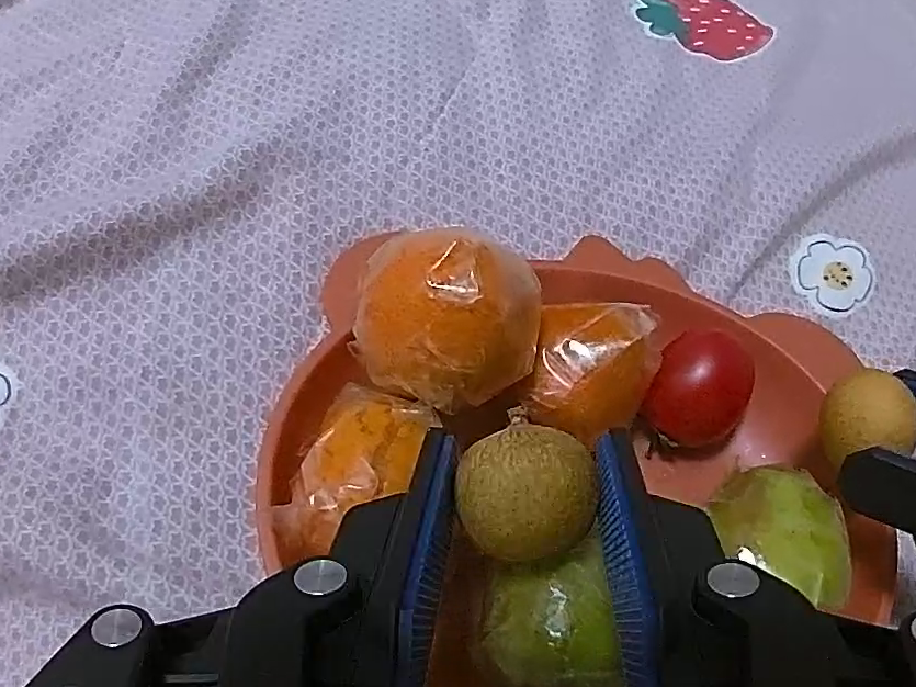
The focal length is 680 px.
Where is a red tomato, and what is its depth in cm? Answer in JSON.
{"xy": [697, 400], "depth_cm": 16.9}
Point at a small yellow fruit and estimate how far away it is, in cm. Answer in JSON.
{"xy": [867, 409], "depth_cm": 13.7}
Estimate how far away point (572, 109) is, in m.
0.231
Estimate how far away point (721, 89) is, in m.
0.258
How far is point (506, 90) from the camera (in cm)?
22.9
